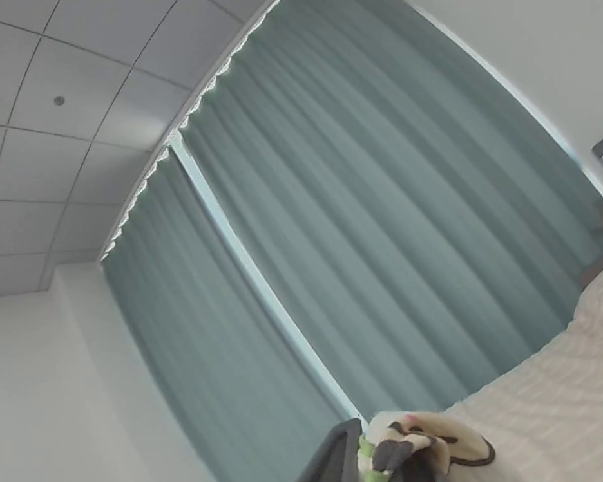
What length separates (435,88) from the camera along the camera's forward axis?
59.36 inches

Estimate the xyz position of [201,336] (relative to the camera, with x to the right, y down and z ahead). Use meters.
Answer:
(-0.757, 0.697, 2.421)

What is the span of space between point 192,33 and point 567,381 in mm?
2564

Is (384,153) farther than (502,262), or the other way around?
(384,153)

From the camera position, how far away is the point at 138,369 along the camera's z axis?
8.967ft

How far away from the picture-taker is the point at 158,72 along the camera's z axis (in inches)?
80.69

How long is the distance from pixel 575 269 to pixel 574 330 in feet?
1.647

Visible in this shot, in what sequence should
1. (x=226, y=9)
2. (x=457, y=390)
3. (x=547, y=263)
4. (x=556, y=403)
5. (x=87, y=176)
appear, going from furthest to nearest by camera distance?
(x=87, y=176), (x=226, y=9), (x=457, y=390), (x=547, y=263), (x=556, y=403)

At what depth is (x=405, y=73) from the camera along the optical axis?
1585 mm

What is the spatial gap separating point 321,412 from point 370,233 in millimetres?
1144

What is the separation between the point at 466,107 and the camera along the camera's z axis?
1437 mm

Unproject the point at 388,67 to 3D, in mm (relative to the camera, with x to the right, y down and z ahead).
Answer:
(439, -942, 1634)

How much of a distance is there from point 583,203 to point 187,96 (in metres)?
2.591

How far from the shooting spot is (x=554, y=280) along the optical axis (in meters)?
1.253

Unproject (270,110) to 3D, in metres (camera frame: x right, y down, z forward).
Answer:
(-0.211, -0.818, 2.043)

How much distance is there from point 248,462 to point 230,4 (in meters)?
3.223

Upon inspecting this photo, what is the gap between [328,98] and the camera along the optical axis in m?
1.828

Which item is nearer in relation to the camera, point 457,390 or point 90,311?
point 457,390

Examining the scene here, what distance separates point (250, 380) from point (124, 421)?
1194 millimetres

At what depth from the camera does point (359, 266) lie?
1757 mm

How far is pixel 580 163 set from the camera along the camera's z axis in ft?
3.699

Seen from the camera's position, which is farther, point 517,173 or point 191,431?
point 191,431

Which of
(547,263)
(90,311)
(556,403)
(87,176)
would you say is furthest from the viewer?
(90,311)
